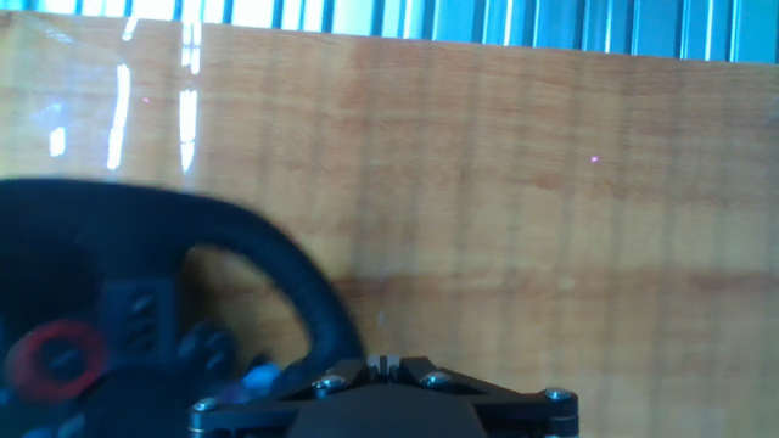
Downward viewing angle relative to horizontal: 88 degrees
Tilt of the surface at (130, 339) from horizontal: 52 degrees
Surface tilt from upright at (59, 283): 50 degrees
